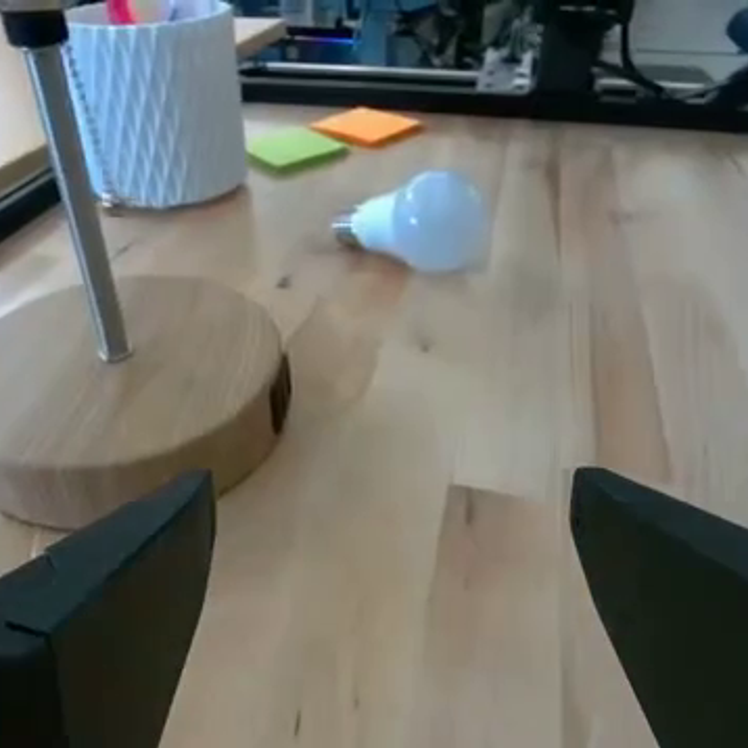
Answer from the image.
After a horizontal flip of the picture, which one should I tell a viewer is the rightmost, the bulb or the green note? the green note
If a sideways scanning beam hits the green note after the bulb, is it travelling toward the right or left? left
